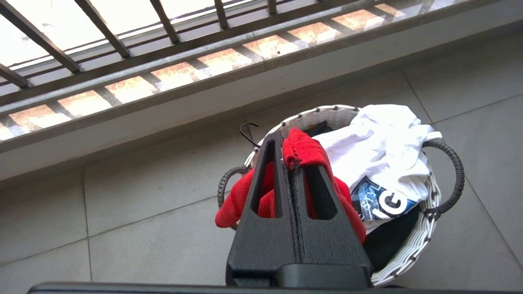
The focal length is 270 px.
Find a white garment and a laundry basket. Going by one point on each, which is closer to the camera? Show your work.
White garment: at (373, 148), depth ≈ 52.4 cm
Laundry basket: at (338, 114), depth ≈ 58.7 cm
Comparison: 52.4 < 58.7
Answer: white garment
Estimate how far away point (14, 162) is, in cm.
78.7
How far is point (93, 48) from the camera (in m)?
0.689
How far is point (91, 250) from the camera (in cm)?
85.5
